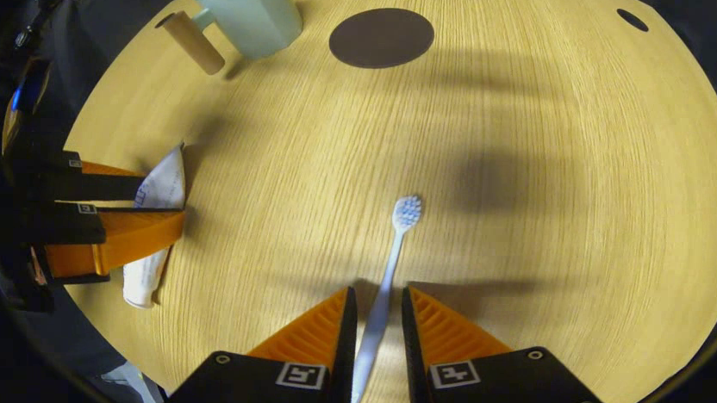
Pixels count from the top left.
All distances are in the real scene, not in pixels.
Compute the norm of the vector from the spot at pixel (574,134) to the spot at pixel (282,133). 210 mm
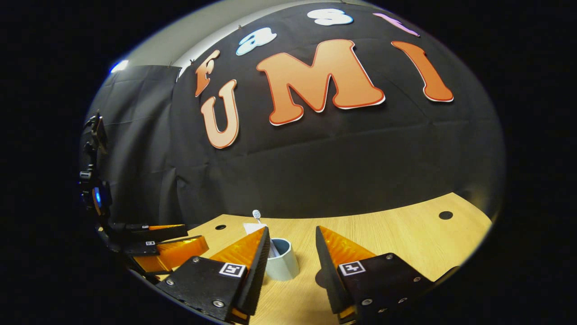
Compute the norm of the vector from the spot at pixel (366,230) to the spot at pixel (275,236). 284 mm
